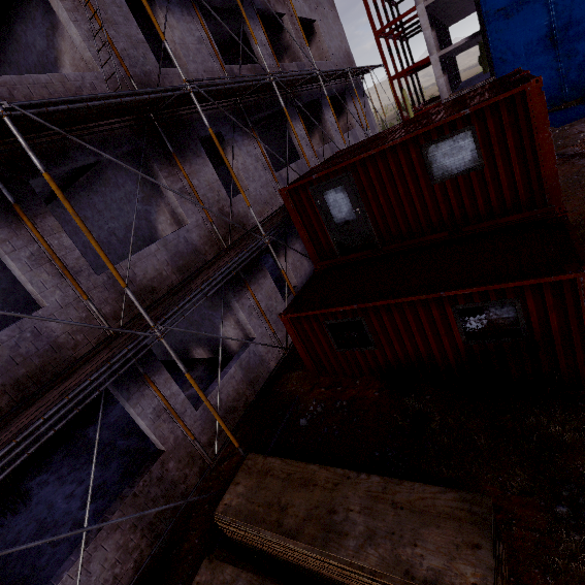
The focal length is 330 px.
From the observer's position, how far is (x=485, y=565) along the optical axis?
3815 mm

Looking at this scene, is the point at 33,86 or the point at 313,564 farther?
the point at 33,86

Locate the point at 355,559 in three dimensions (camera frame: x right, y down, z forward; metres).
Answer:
(0.81, 3.45, 4.43)

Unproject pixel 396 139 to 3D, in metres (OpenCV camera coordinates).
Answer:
(2.35, -3.45, 7.30)

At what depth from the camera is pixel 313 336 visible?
832cm

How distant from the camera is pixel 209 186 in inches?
388

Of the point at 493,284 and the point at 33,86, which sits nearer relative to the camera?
the point at 493,284

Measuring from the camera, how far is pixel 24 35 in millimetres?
8484

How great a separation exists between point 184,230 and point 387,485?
735 centimetres

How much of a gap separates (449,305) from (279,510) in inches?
182

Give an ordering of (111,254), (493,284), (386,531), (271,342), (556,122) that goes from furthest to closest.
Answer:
(556,122), (111,254), (271,342), (493,284), (386,531)

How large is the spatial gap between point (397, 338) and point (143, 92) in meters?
7.34

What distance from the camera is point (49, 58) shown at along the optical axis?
854cm

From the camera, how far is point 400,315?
6.86 m

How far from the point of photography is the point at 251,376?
10063mm

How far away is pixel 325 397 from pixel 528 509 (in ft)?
14.0

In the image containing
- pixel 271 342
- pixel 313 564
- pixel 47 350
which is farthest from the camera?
pixel 271 342

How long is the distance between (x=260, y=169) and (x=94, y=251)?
7.15m

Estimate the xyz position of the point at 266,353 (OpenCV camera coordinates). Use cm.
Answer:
(-83, 194, 1076)

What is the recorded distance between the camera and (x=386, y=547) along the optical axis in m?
4.39

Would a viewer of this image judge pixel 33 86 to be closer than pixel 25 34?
Yes

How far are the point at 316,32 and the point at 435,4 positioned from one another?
18192mm

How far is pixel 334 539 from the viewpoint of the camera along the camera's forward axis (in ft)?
15.6
